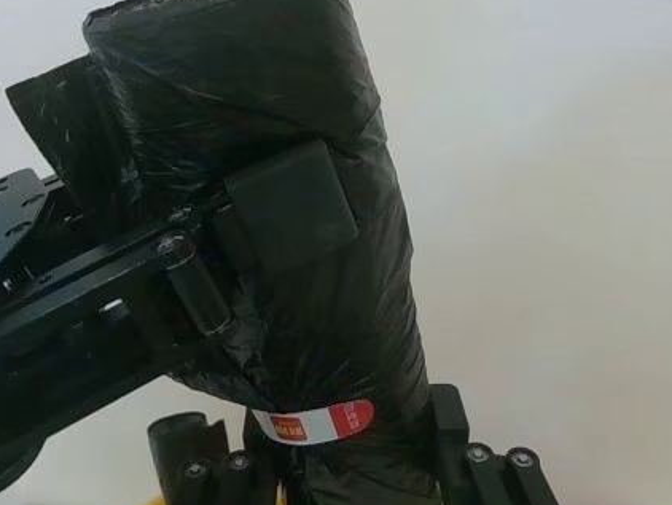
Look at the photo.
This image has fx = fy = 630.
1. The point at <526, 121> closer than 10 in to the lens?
No
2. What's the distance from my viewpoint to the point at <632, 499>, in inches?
15.9
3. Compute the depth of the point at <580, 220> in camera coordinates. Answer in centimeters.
38.5
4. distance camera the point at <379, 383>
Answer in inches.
5.9
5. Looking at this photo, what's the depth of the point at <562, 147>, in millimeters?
381
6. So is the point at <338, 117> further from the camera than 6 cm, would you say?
Yes
